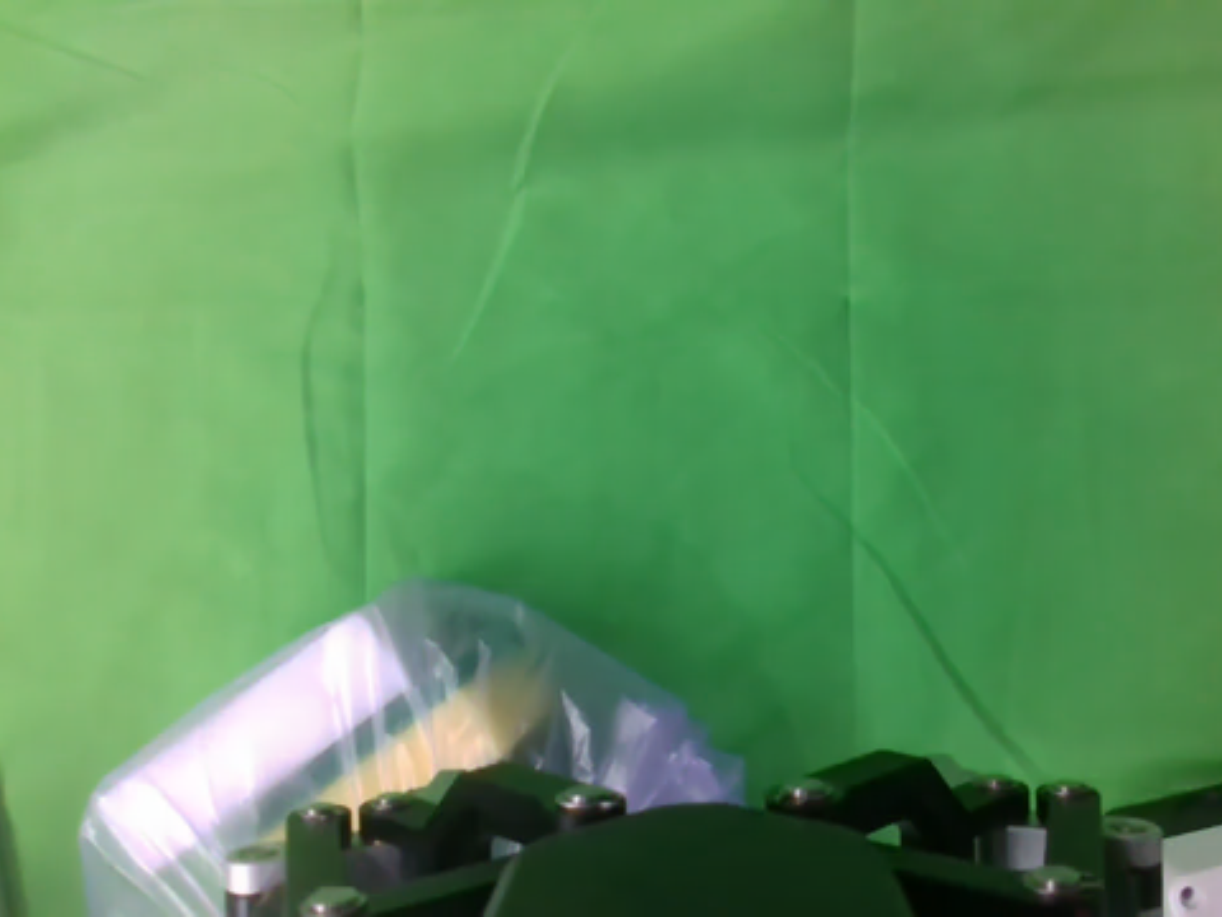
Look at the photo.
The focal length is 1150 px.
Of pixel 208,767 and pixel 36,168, pixel 208,767 is higher.
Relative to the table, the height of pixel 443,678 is 7.6 cm.
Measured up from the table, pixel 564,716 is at 7.4 cm.
